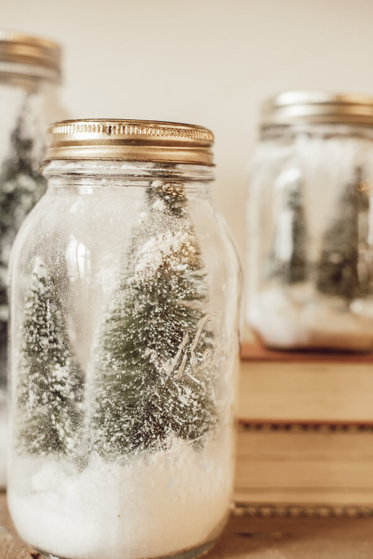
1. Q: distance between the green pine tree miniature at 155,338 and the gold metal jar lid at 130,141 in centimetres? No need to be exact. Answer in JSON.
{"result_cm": 9}
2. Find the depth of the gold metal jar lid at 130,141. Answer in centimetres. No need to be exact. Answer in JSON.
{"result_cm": 37}
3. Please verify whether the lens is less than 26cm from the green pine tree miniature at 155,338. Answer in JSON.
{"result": false}
